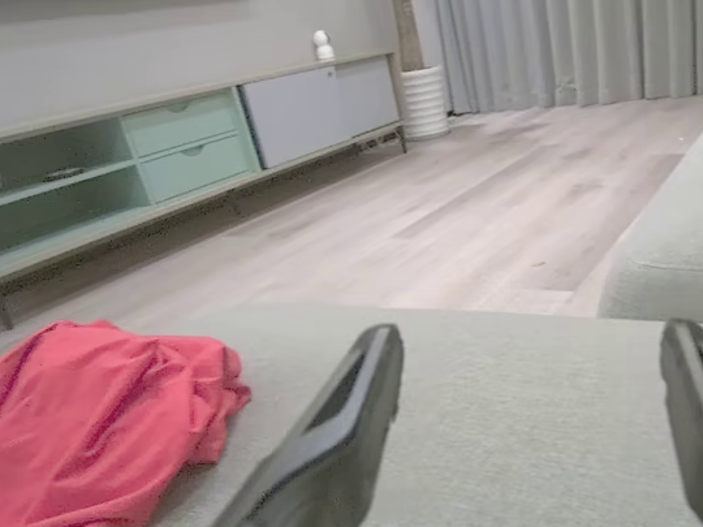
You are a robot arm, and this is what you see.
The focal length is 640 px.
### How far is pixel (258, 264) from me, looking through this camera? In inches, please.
79.9 inches

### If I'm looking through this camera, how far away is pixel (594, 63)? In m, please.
3.550 metres

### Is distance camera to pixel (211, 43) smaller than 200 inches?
yes

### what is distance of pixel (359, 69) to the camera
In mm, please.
3004 millimetres

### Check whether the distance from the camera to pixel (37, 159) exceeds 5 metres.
no

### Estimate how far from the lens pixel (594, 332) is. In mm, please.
408 millimetres

